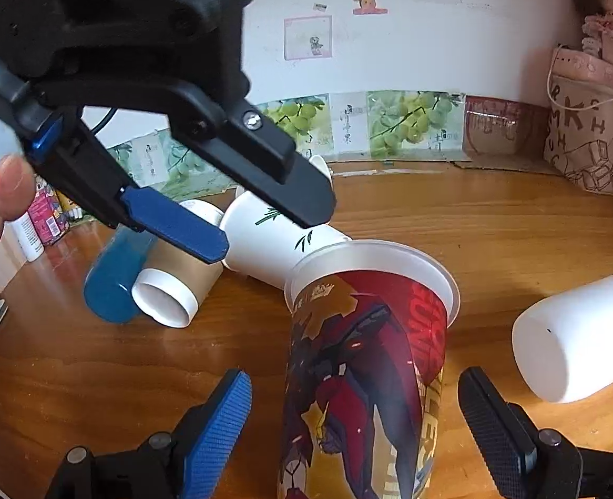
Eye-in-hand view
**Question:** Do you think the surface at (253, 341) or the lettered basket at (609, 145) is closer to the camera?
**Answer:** The surface at (253, 341).

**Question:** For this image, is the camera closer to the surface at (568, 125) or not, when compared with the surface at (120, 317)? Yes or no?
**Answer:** No.

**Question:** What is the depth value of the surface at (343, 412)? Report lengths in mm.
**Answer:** 95 millimetres.

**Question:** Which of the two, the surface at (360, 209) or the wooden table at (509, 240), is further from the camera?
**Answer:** The surface at (360, 209).

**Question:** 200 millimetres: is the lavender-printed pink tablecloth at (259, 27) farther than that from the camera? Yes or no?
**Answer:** I can't find the lavender-printed pink tablecloth in this picture.

